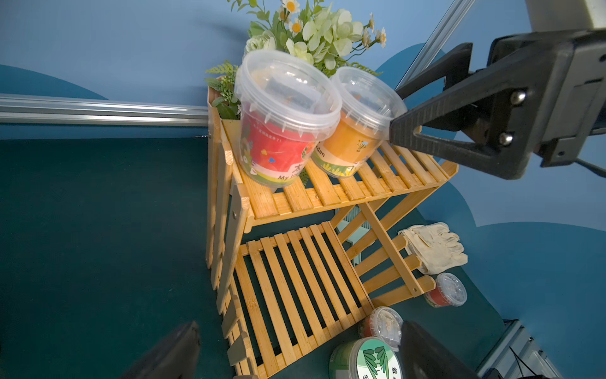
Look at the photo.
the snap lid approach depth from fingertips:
13.5 cm
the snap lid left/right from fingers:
5.7 cm to the right
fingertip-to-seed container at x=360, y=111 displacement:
4.4 cm to the right, 7.6 cm up and 10.0 cm forward
